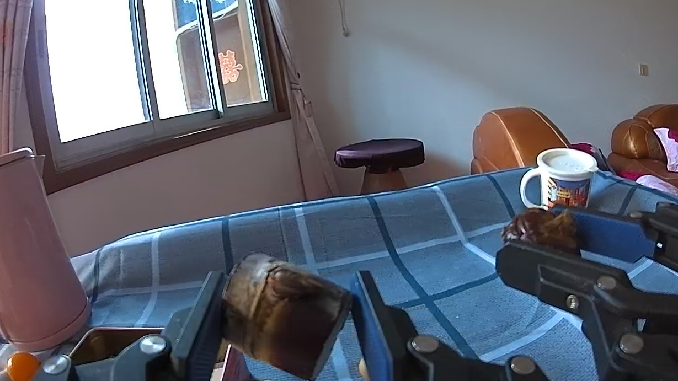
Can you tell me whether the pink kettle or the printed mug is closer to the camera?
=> The pink kettle.
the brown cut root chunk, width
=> Approx. 3.7 centimeters.
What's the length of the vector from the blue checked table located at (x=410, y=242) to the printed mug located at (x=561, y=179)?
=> Approx. 23.5 centimeters.
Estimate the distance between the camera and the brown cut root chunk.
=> Approx. 9.4 centimeters.
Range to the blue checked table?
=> Approx. 42.0 centimeters.
